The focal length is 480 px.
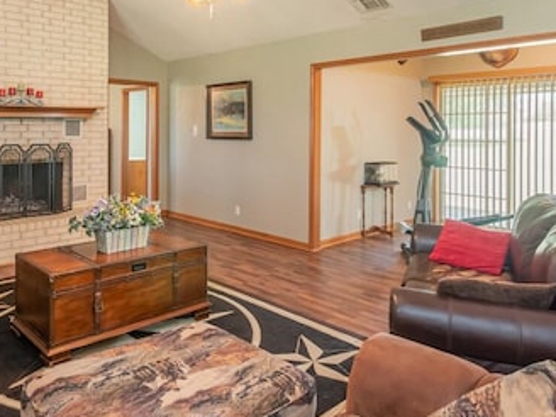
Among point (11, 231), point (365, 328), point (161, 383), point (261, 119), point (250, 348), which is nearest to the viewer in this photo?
point (161, 383)

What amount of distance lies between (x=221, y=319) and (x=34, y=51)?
11.3ft

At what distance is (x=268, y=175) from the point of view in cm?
595

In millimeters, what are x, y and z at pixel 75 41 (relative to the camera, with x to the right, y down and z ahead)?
(-2283, -1872, 4968)

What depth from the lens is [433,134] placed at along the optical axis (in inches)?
222

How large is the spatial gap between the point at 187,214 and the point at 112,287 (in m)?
4.24

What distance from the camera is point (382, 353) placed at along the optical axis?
179 cm

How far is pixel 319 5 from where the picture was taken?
4.58 metres

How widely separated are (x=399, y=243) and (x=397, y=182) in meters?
0.78

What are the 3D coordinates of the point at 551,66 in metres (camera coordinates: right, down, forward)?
(3.10, -1.67, 5.84)

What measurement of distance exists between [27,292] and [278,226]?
11.2 ft

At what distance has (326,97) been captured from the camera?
5567 millimetres

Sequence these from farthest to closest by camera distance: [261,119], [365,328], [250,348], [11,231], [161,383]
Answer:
[261,119], [11,231], [365,328], [250,348], [161,383]

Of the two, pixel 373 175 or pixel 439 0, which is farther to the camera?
pixel 373 175

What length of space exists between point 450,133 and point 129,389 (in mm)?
6133

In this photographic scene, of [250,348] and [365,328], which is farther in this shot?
[365,328]

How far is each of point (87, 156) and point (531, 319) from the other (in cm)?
453

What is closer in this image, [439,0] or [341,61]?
[439,0]

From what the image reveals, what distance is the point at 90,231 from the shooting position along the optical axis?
2.97 meters

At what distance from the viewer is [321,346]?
3.18 metres

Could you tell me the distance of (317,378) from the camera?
2.80 meters

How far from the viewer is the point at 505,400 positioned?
1357 millimetres

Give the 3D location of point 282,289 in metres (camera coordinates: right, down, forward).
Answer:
(0.01, 0.65, 4.25)
